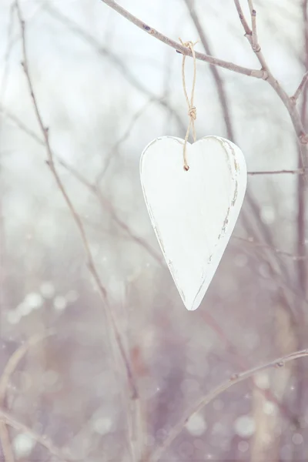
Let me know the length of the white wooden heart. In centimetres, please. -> Approximately 10.1 cm
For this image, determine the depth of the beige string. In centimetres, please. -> Approximately 43.9 cm
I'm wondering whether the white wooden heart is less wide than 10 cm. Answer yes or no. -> Yes
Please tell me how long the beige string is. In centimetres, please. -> Approximately 7.7 cm
